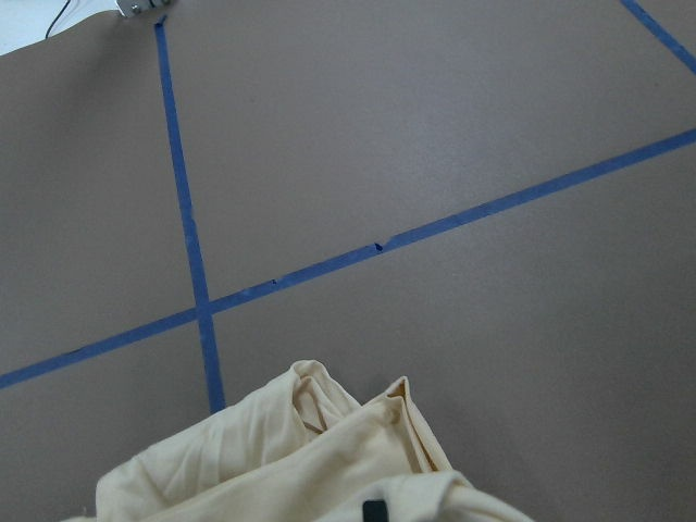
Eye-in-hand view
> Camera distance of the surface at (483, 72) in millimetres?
405 mm
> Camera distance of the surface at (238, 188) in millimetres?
393 mm
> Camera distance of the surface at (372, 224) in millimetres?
352 mm
